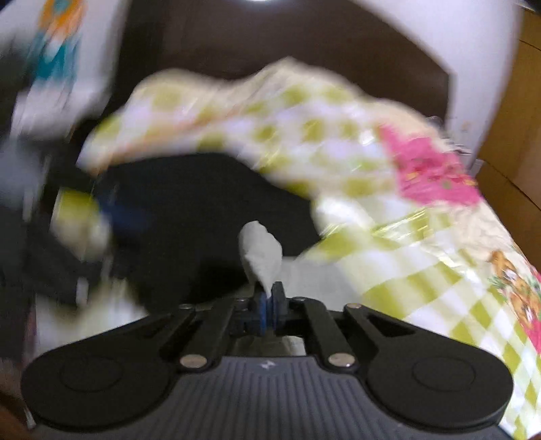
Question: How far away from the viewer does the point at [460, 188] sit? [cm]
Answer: approximately 83.4 centimetres

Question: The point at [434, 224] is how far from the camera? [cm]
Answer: approximately 43.8 centimetres

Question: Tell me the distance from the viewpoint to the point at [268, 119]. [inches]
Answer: approximately 21.5 inches

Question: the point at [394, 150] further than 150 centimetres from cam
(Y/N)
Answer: N

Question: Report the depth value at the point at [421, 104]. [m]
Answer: approximately 0.988 metres

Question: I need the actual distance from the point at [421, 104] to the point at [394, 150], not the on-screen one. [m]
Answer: approximately 0.644 metres

